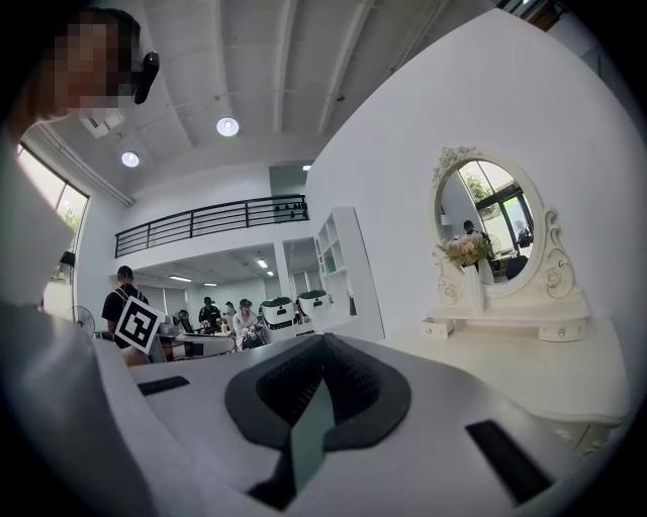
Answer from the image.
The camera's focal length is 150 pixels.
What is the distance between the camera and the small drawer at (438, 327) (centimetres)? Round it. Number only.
58
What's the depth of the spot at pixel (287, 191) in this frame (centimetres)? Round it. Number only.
423
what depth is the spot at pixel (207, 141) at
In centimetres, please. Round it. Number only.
303
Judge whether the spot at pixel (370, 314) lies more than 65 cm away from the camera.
yes
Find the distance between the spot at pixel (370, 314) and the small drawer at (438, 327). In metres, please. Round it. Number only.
0.82
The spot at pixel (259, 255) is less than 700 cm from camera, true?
yes
